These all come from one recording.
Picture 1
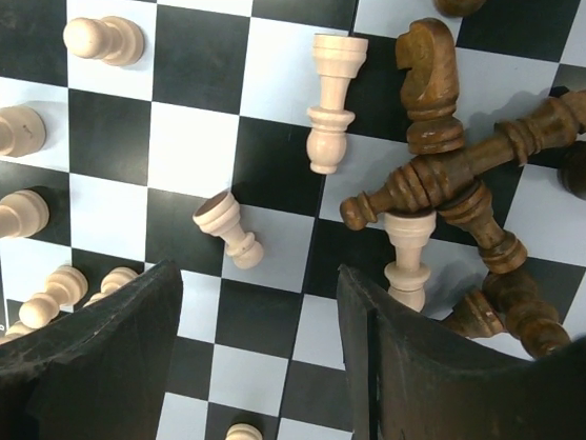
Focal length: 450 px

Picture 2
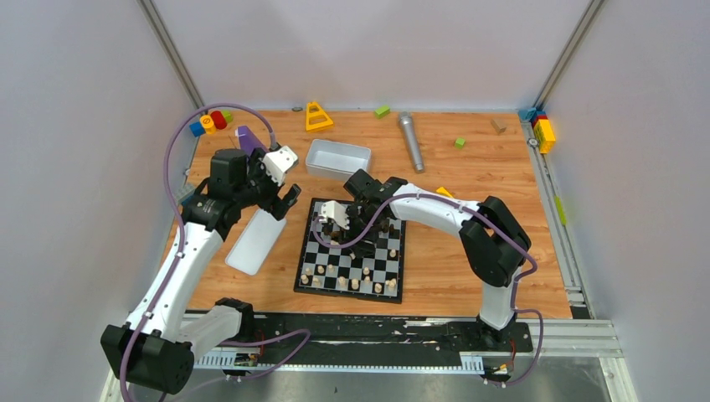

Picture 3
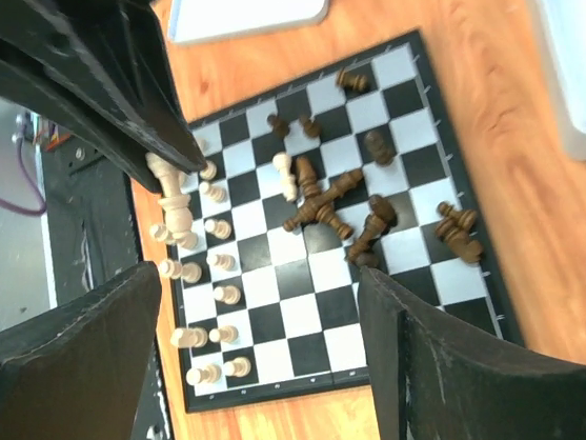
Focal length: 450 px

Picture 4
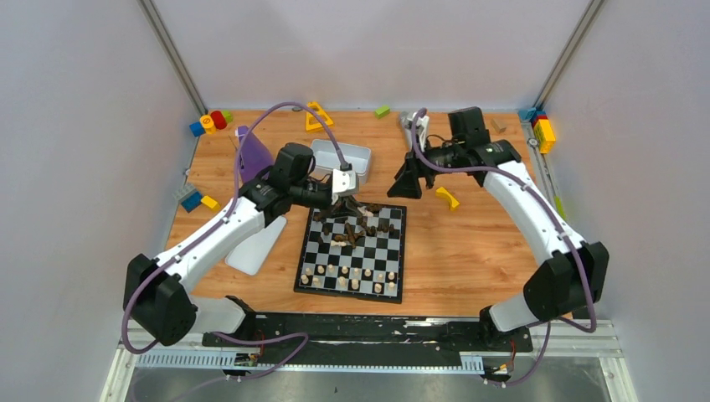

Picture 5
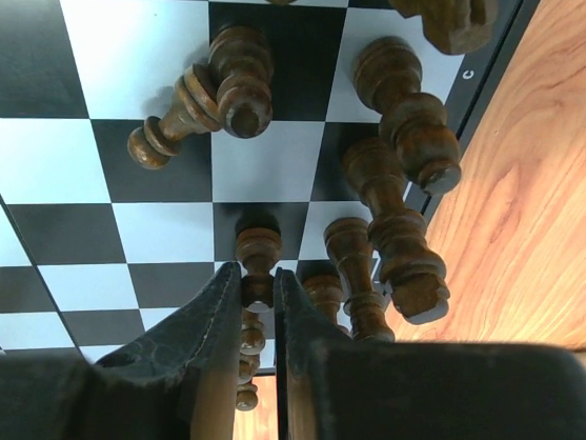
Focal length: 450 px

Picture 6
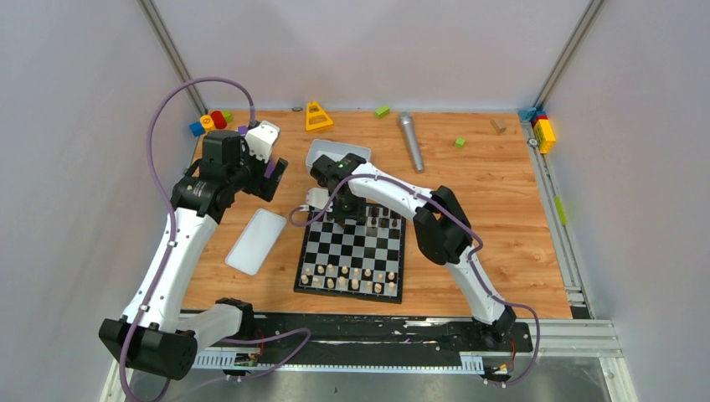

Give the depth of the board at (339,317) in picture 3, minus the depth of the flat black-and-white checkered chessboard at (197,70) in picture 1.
0.214 m
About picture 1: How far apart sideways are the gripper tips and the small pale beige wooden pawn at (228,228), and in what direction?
0.010 m left
